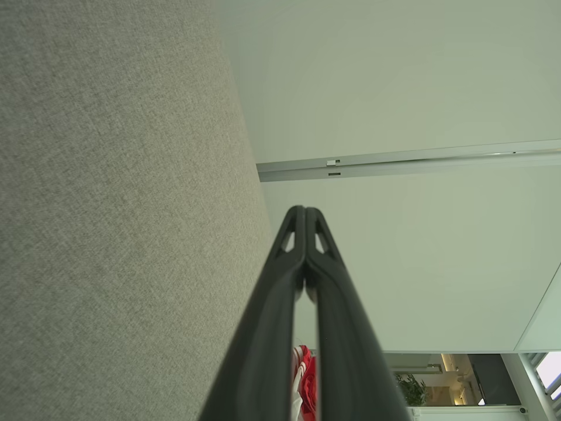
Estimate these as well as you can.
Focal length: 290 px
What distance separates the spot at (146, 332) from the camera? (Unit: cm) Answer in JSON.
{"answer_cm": 17.0}
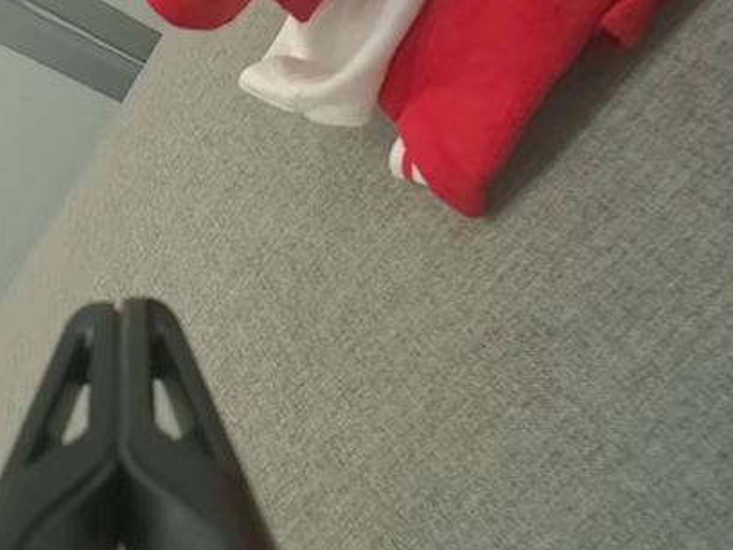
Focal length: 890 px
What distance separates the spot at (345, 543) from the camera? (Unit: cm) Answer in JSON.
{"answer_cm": 20.9}
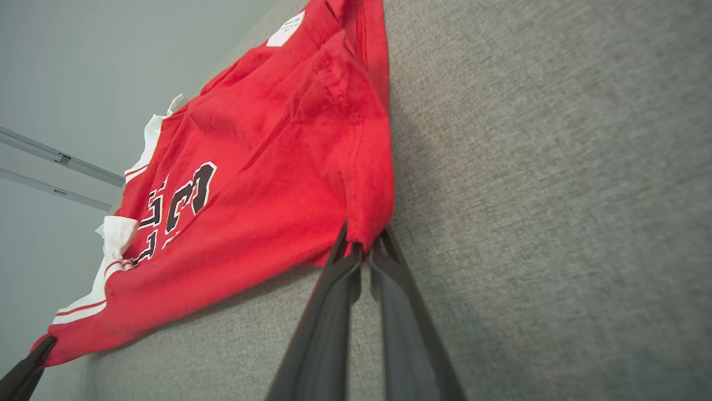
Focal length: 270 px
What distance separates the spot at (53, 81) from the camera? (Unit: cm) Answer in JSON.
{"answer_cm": 58.2}
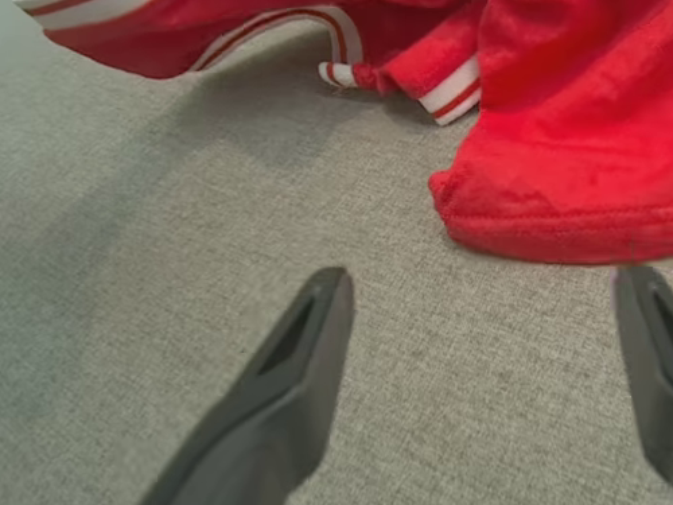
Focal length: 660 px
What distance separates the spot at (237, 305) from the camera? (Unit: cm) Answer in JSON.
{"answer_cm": 24.2}
